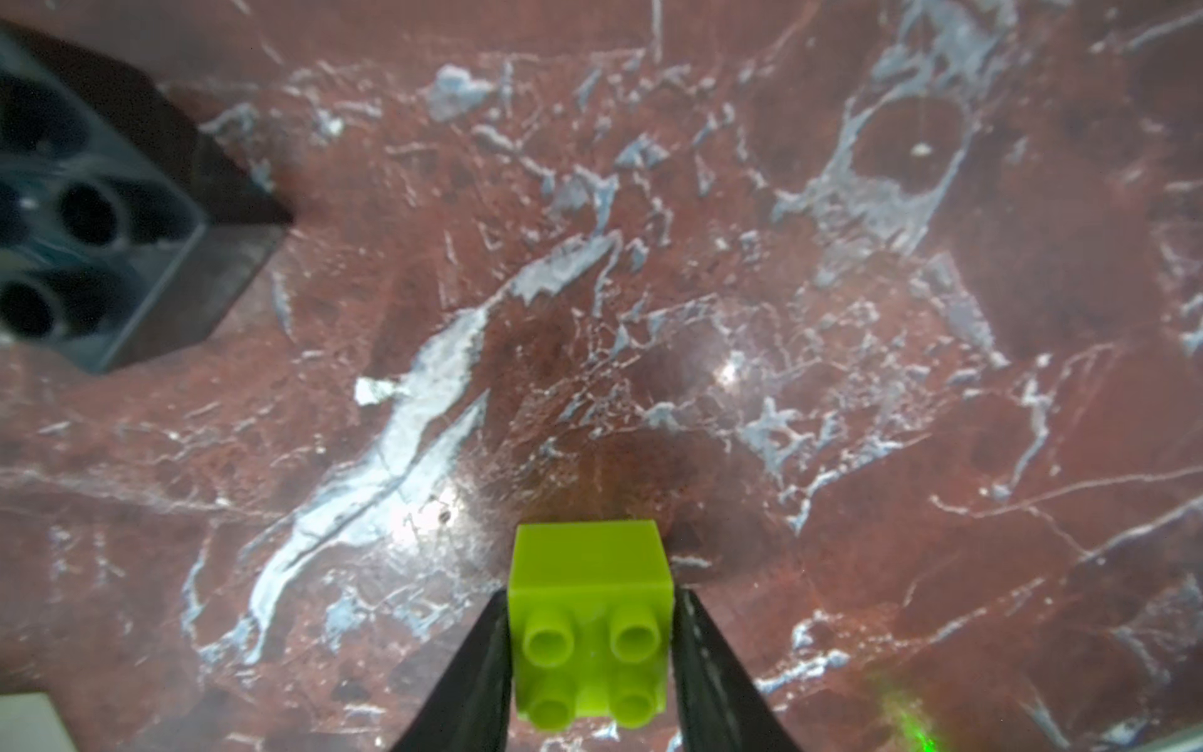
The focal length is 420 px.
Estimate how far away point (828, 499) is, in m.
0.10
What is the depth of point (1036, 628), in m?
0.12
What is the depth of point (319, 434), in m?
0.09
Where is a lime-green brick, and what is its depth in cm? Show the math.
Position in the image: (591, 578)
Edge pixels: (511, 628), (670, 623)
Apparent size = √((670 − 511)² + (628 − 623)²) = 159 px
Real size ≈ 3.1 cm
Depth = focal length × real size ÷ apparent size = 420 × 3.1 ÷ 159 = 8.2 cm
